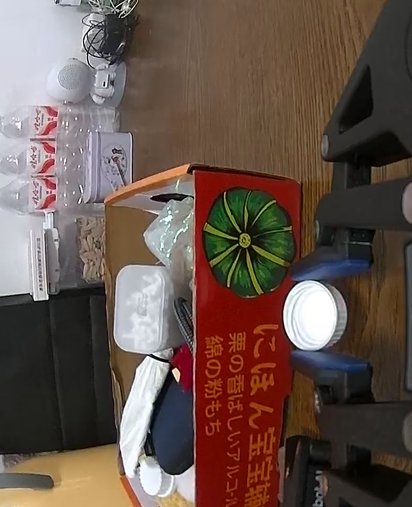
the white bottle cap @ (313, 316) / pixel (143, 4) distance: 0.606 m
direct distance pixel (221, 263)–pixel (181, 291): 0.078 m
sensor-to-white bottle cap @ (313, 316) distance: 0.138 m
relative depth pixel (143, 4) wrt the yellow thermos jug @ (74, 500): 0.114 m
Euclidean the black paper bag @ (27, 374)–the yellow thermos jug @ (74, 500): 0.208 m
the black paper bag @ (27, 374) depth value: 0.536 m
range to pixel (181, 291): 0.274 m
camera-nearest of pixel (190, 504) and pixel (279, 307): pixel (279, 307)
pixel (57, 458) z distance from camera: 0.473 m
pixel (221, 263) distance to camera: 0.203 m
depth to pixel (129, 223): 0.411 m
